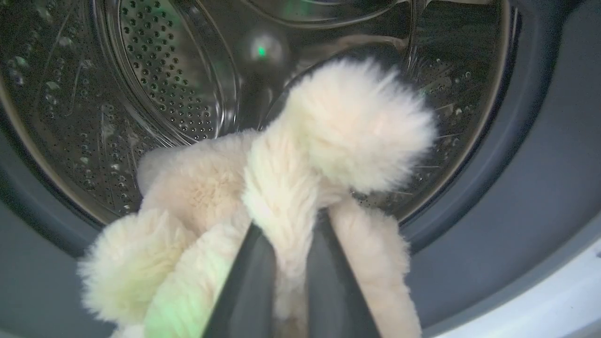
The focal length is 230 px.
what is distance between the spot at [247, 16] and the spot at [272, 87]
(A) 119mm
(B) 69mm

A

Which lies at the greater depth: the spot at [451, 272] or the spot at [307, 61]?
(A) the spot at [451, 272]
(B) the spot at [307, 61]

B

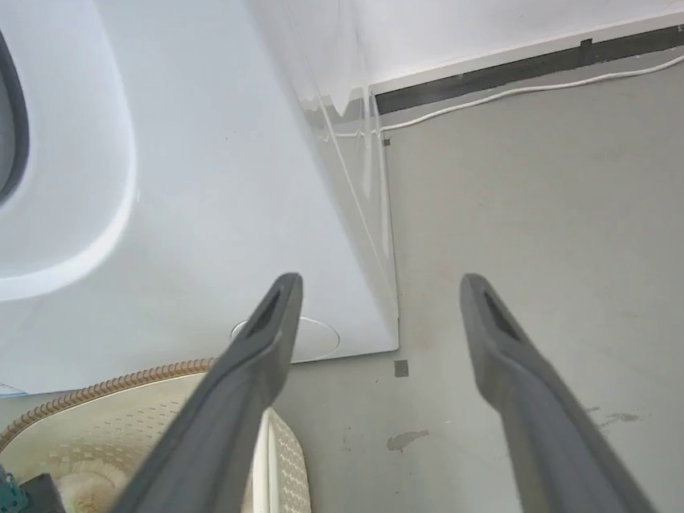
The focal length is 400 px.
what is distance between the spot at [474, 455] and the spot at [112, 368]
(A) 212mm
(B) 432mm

B

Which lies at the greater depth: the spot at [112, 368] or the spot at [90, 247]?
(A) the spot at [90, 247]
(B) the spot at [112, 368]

B

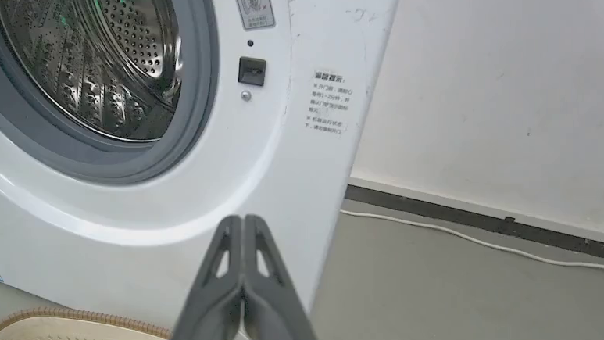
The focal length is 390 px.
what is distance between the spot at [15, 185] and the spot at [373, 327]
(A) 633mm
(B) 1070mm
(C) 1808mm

A

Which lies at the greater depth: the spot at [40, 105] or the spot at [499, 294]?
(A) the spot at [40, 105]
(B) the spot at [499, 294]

B

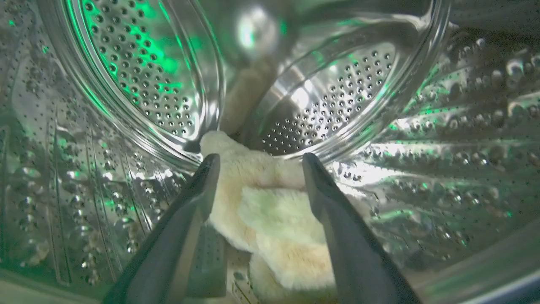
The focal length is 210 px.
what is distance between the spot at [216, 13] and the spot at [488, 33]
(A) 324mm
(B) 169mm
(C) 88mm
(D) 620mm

A

